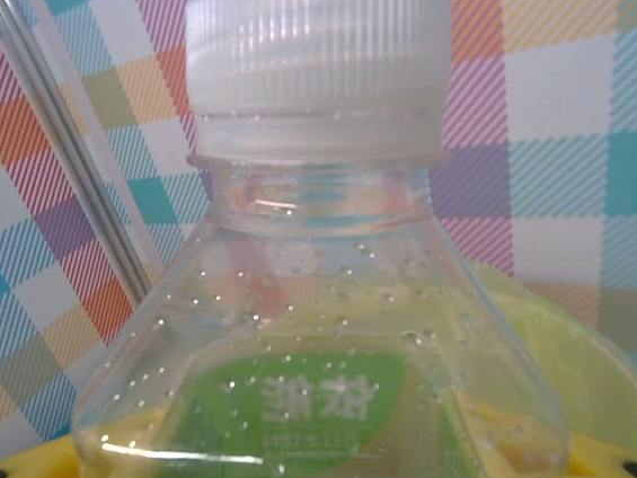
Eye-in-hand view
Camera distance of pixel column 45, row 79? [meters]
0.708 meters.

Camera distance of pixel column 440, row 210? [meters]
0.540 meters.

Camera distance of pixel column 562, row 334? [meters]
0.284 meters.

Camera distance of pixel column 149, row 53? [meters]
0.612 meters.

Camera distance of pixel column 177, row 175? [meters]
0.704 meters.

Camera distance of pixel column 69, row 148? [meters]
0.751 meters.

